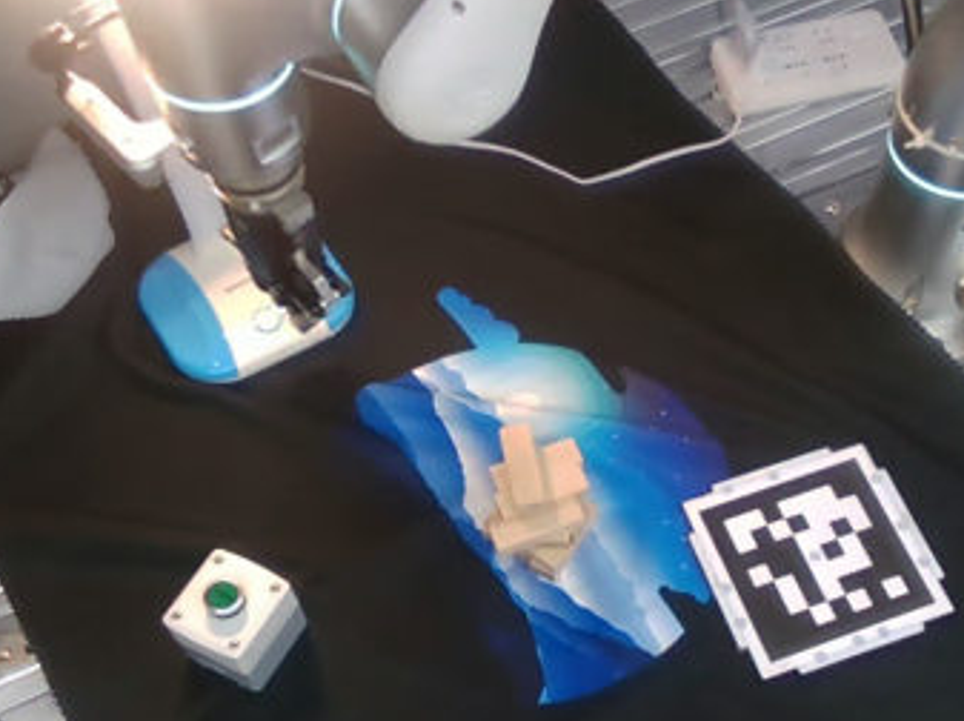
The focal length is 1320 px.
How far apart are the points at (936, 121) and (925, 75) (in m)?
0.037
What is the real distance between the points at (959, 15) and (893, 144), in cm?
15.6
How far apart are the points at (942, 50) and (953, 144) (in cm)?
8.0
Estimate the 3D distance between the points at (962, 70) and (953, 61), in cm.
0.9
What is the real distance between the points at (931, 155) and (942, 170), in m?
0.015
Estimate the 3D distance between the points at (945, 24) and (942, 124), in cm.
8.1
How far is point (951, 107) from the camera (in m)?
1.017
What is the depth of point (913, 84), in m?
1.041
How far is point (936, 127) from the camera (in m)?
1.041
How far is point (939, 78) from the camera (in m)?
1.008
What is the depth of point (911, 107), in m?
1.055
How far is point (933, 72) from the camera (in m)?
1.010
